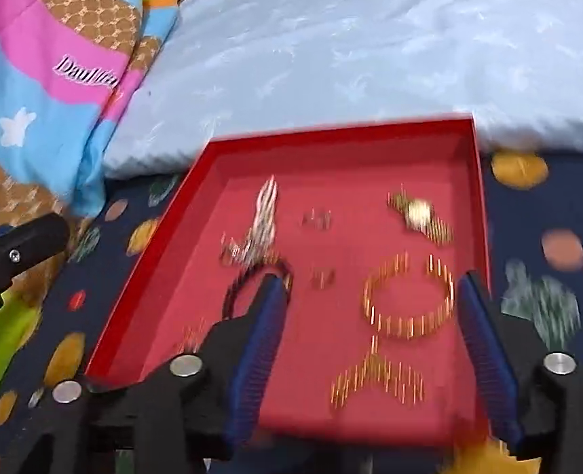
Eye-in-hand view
Prompt: What depth would a depth sensor at the camera report for the spot at pixel 220,31? A rough figure will do.
Response: 25 inches

Prompt: What depth would a depth sensor at the camera report for the spot at pixel 88,108? A rough figure will do.
Response: 19 inches

Prompt: What depth would a depth sensor at the camera report for the spot at pixel 130,235? A rough figure will do.
Response: 16 inches

Prompt: What depth would a depth sensor at the camera report for the spot at pixel 581,458? A rough figure will do.
Response: 2 inches

Prompt: What depth would a depth sensor at the camera report for the spot at pixel 71,132? A rough figure will do.
Response: 18 inches

Prompt: What depth would a depth sensor at the camera report for the spot at pixel 495,447? A rough figure will do.
Response: 7 inches

Prompt: How far is the spot at pixel 581,458 to the spot at pixel 88,108? A rough figure will do.
Response: 23 inches

Prompt: Camera-to-spot at pixel 571,143 range? A rough figure will do.
Response: 11 inches

